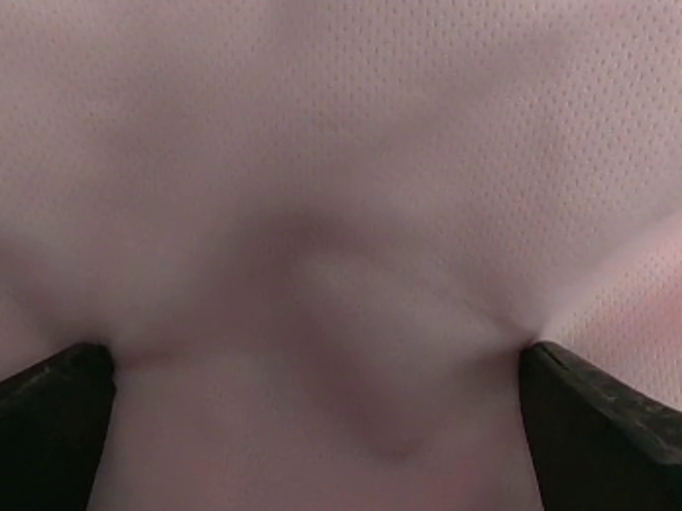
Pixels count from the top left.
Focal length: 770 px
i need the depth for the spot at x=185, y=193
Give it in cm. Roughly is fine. 13 cm.
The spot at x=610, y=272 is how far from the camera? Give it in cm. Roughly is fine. 14 cm.
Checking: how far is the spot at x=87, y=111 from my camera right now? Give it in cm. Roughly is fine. 13 cm.
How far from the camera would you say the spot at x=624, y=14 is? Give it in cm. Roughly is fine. 13 cm.
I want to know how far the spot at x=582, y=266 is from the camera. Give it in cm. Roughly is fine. 14 cm.
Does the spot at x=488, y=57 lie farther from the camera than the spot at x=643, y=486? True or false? True.
